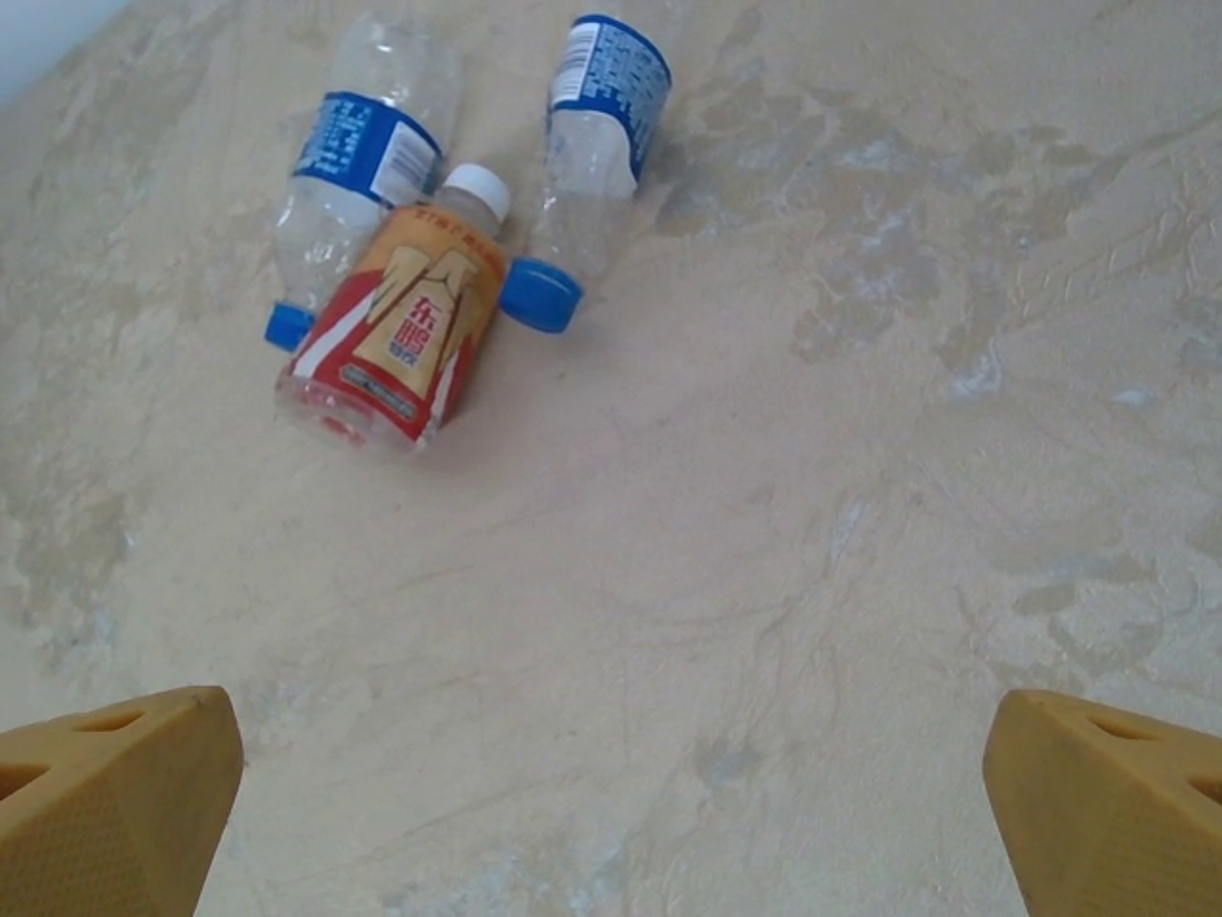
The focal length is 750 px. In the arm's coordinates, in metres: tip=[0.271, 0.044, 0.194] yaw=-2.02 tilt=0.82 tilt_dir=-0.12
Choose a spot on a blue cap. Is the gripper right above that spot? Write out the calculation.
Blue cap: pixel (541, 295)
Spot straight below the gripper: (787, 701)
Offset right in the image ≈ -0.078 m
Offset up in the image ≈ 0.149 m
Image right, in the arm's axes = (cos(yaw), sin(yaw)) = (cos(-2.02), sin(-2.02)) = (-0.434, -0.901)
Image up, in the arm's axes = (-sin(yaw), cos(yaw)) = (0.901, -0.434)
Move = offset right × image right + offset up × image up = -0.078 × (-0.434, -0.901) + 0.149 × (0.901, -0.434) = (0.168, 0.006) m
Target = tip + move = (0.271, 0.044) + (0.168, 0.006) = (0.439, 0.050) m
Distance to move = √(0.168² + 0.006²) = 0.168 m
Lined up (within 0.02 m)? 0.168 ≥ 0.02, so no
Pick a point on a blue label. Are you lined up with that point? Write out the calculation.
Blue label: pixel (367, 148)
Spot straight below the gripper: (787, 701)
Offset right in the image ≈ -0.155 m
Offset up in the image ≈ 0.224 m
Image right, in the arm's axes = (cos(yaw), sin(yaw)) = (cos(-2.02), sin(-2.02)) = (-0.434, -0.901)
Image up, in the arm's axes = (-sin(yaw), cos(yaw)) = (0.901, -0.434)
Move = offset right × image right + offset up × image up = -0.155 × (-0.434, -0.901) + 0.224 × (0.901, -0.434) = (0.269, 0.042) m
Target = tip + move = (0.271, 0.044) + (0.269, 0.042) = (0.540, 0.086) m
Distance to move = √(0.269² + 0.042²) = 0.272 m
Lined up (within 0.02 m)? 0.272 ≥ 0.02, so no
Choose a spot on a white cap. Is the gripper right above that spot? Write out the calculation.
White cap: pixel (482, 182)
Spot straight below the gripper: (787, 701)
Offset right in the image ≈ -0.113 m
Offset up in the image ≈ 0.214 m
Image right, in the arm's axes = (cos(yaw), sin(yaw)) = (cos(-2.02), sin(-2.02)) = (-0.434, -0.901)
Image up, in the arm's axes = (-sin(yaw), cos(yaw)) = (0.901, -0.434)
Move = offset right × image right + offset up × image up = -0.113 × (-0.434, -0.901) + 0.214 × (0.901, -0.434) = (0.242, 0.009) m
Target = tip + move = (0.271, 0.044) + (0.242, 0.009) = (0.513, 0.053) m
Distance to move = √(0.242² + 0.009²) = 0.242 m
Lined up (within 0.02 m)? 0.242 ≥ 0.02, so no
